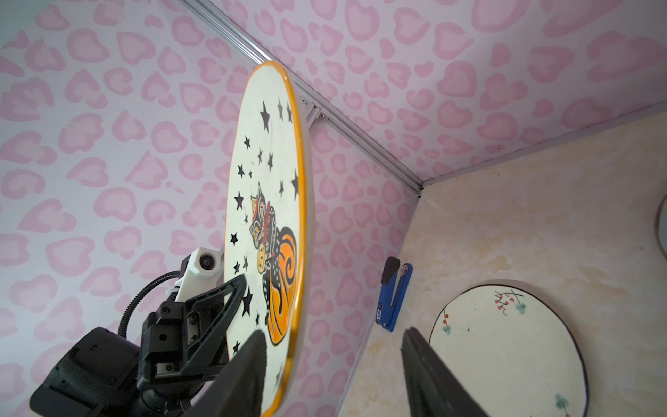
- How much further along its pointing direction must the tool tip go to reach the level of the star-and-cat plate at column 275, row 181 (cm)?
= 9
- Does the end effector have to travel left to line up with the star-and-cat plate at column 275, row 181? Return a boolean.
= True
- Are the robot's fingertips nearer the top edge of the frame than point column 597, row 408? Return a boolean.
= True
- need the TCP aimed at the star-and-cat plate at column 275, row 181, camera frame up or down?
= up
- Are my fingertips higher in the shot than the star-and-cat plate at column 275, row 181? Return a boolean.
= False
